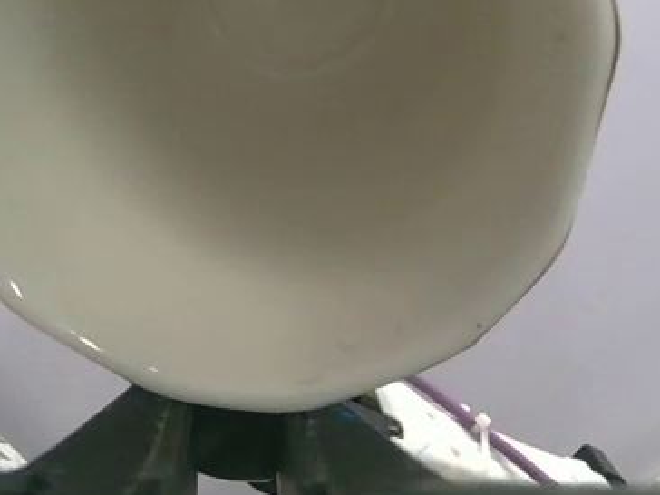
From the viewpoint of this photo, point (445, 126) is 115 millimetres away.
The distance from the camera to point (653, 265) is 715 millimetres.
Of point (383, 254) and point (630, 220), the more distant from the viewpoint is point (630, 220).
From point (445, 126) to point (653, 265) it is 666 millimetres.
